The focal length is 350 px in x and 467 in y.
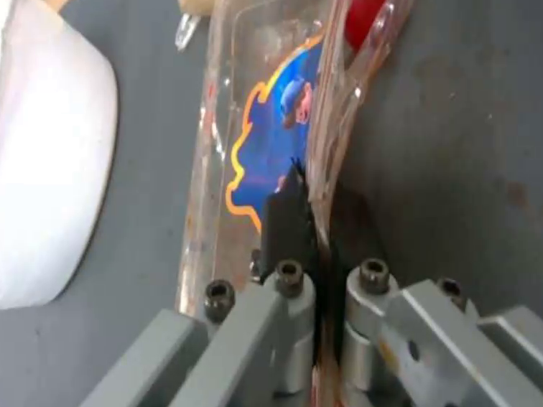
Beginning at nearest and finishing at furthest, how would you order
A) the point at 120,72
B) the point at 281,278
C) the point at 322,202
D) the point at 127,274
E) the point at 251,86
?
1. the point at 281,278
2. the point at 322,202
3. the point at 251,86
4. the point at 127,274
5. the point at 120,72

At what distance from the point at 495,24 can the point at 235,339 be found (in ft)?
0.366

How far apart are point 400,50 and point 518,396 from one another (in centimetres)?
10.2

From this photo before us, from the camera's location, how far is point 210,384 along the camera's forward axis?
0.212ft

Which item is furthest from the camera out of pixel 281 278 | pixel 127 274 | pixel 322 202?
pixel 127 274

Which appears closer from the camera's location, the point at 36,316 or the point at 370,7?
the point at 370,7

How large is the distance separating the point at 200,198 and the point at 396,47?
0.114m

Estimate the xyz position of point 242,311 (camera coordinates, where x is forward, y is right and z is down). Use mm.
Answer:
(80, -7, 18)

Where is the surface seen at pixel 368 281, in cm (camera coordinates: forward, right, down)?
(9.6, 2.6, 1.6)

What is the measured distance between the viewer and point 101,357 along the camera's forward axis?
24.2 centimetres

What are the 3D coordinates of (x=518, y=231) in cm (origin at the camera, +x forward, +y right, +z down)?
(9.9, 7.1, 0.6)

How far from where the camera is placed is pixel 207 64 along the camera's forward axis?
0.665 ft

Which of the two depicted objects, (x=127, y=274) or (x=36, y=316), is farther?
(x=36, y=316)

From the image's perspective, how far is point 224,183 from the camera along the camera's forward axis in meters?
0.182

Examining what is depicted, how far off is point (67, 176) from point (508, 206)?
272 mm

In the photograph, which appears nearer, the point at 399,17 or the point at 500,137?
the point at 500,137

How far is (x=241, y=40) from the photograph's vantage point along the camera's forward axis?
193 millimetres

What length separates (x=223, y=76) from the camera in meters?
0.197

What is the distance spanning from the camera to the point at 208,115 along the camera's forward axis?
198mm

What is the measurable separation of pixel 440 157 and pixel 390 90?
2.9cm

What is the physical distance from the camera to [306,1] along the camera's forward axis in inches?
6.59

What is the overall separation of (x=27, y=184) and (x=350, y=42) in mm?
224

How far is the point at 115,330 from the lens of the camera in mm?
235
